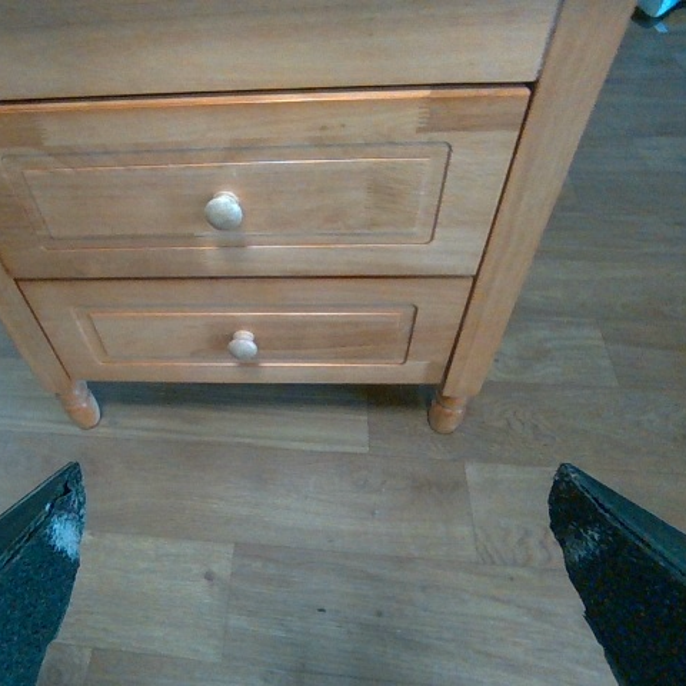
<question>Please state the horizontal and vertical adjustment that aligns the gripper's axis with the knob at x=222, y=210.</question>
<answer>The in-plane displacement from the gripper axis to the knob at x=222, y=210 amounts to 3.4 centimetres to the left and 4.0 centimetres down.</answer>
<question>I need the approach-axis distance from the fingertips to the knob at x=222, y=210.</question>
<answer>Roughly 30.0 centimetres.</answer>
